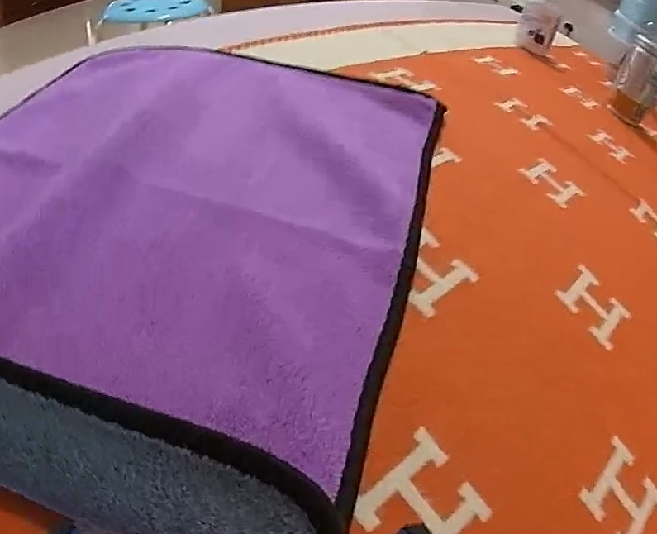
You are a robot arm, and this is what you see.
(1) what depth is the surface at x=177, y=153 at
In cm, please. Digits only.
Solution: 27.7
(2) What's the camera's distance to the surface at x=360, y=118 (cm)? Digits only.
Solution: 33.9
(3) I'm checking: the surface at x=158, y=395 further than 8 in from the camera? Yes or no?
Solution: no
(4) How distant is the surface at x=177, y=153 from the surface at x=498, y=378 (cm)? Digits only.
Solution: 20.6
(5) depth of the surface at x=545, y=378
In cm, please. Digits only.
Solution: 22.4
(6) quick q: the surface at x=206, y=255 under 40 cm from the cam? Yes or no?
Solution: yes
